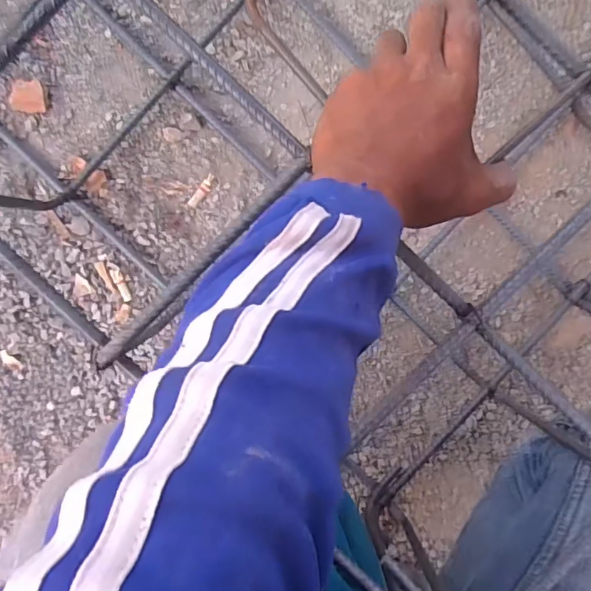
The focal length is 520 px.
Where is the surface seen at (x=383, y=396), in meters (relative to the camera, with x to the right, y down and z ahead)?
(0.106, 0.122, 0.644)

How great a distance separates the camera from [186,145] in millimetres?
593

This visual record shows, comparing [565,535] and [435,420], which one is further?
[435,420]

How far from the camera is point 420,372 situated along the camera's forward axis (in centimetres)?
63.8

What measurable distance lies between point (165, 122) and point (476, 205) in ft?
1.31

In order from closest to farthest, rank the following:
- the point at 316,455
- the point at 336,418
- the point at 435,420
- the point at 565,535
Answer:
the point at 316,455 < the point at 336,418 < the point at 565,535 < the point at 435,420

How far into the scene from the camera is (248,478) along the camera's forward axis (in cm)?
14.0

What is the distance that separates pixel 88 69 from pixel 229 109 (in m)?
0.17

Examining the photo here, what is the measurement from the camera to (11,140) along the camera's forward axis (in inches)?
22.89

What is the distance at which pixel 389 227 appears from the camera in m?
0.25

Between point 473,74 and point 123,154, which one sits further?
point 123,154

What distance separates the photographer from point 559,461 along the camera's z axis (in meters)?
0.47

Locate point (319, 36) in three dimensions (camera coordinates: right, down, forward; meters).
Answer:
(0.027, -0.298, 0.592)

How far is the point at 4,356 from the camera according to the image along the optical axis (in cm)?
58.9

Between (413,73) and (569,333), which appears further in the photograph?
(569,333)

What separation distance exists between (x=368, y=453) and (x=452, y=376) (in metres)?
0.14

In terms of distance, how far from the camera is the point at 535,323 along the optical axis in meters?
0.64

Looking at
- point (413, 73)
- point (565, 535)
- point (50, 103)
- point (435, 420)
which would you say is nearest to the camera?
point (413, 73)

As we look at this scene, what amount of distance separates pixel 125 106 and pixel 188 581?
0.57m

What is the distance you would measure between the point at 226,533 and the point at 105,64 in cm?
58.6

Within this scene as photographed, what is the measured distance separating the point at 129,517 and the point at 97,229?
51.9cm

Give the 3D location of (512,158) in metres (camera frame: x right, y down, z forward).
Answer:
(0.257, -0.162, 0.617)

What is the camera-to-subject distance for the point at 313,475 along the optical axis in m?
0.16
